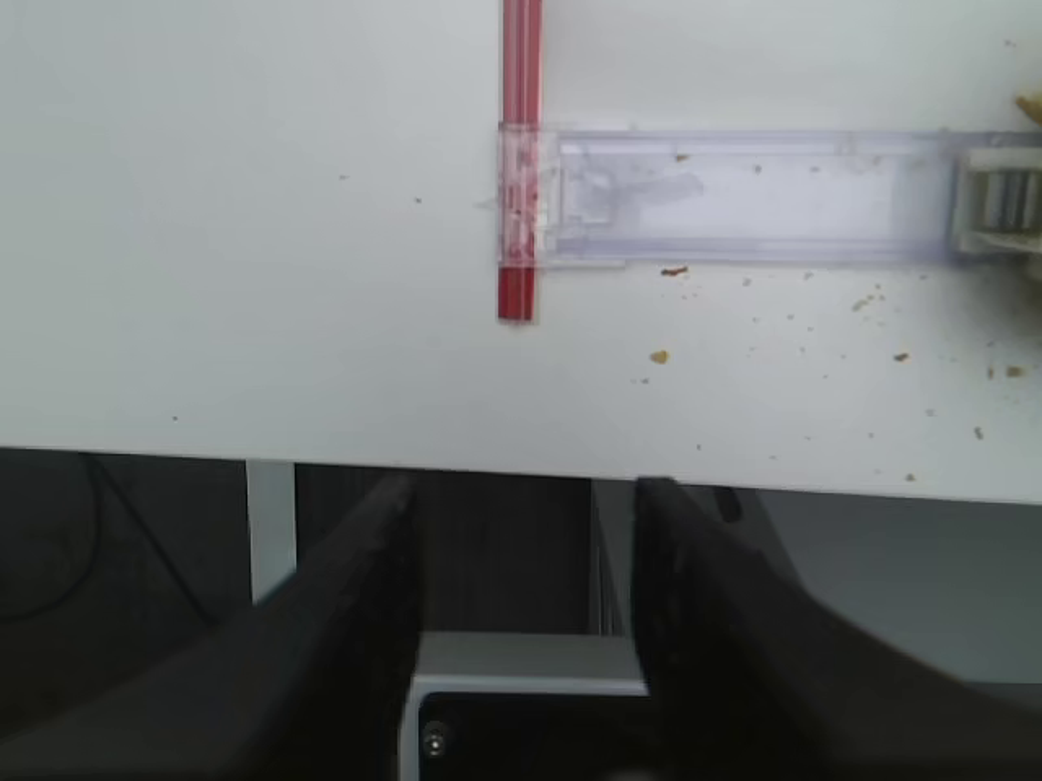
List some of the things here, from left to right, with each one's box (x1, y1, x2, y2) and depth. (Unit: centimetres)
- red pencil: [498, 0, 542, 322], 21.6 cm
- clear plastic case: [500, 125, 1040, 267], 22.3 cm

